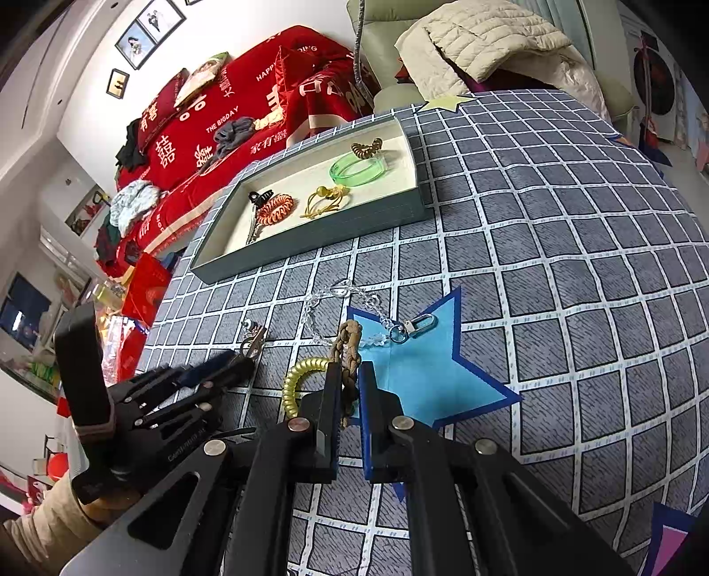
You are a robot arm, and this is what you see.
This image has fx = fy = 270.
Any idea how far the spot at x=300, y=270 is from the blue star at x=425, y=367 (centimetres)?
15.6 centimetres
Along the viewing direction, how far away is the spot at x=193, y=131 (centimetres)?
142.7 centimetres
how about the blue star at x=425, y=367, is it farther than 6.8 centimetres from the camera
Yes
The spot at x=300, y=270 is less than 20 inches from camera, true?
Yes
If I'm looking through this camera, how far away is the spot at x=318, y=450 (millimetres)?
68 millimetres
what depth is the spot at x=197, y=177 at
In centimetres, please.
128.2 centimetres
